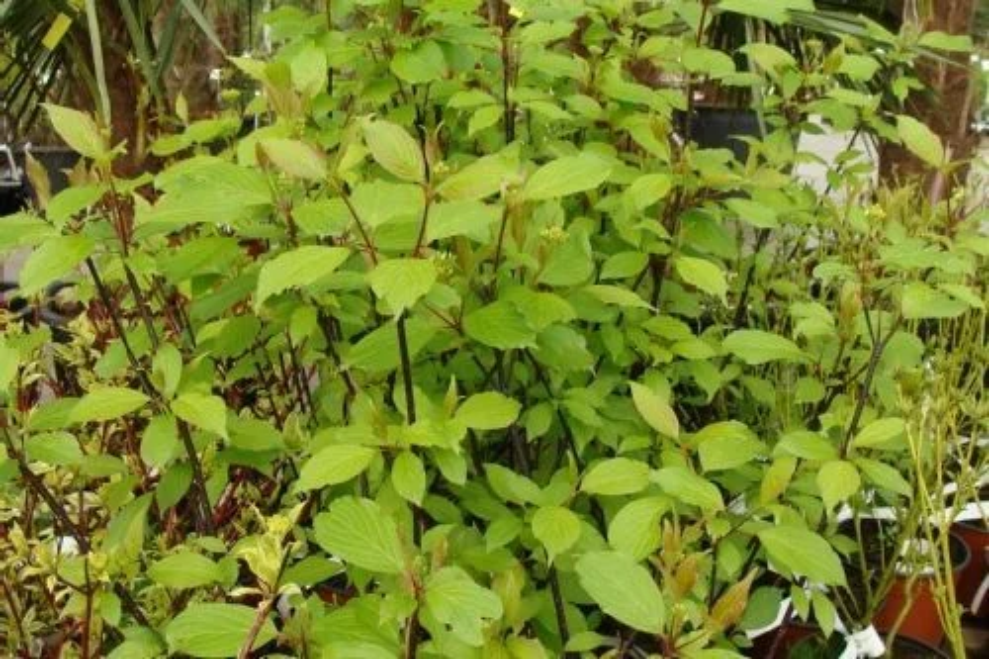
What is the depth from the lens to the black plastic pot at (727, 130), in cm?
410.2
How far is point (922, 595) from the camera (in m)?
1.72
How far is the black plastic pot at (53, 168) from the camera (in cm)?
455.9
